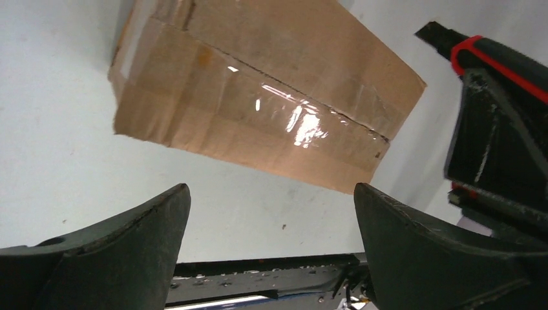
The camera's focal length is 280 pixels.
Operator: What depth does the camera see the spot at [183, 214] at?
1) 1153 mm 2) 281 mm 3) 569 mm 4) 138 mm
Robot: 4)
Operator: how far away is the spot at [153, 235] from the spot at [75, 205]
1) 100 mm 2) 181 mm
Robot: 2)
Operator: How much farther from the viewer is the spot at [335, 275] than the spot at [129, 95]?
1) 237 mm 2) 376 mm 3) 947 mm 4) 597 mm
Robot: 2)
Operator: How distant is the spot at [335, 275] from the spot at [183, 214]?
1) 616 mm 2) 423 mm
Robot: 2)
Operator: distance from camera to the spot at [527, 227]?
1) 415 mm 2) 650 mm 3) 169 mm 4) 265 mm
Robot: 3)
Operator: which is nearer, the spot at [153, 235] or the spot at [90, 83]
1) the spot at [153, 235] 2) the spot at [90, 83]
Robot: 1)
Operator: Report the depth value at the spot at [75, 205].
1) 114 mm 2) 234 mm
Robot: 2)
